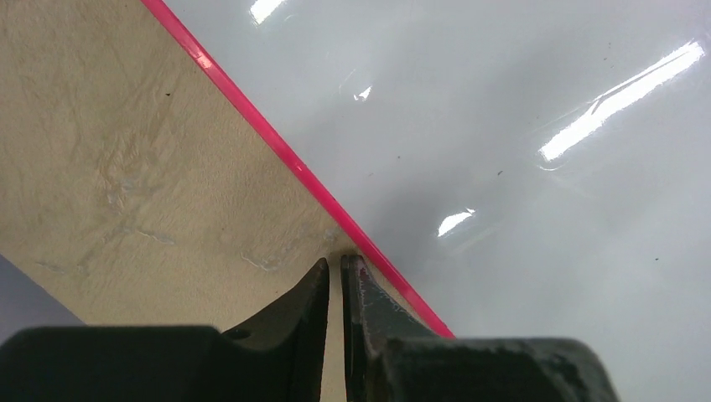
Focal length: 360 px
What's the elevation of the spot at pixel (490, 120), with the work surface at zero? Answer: Its height is 0.0 centimeters.
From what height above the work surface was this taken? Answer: It's 12.9 centimeters up.
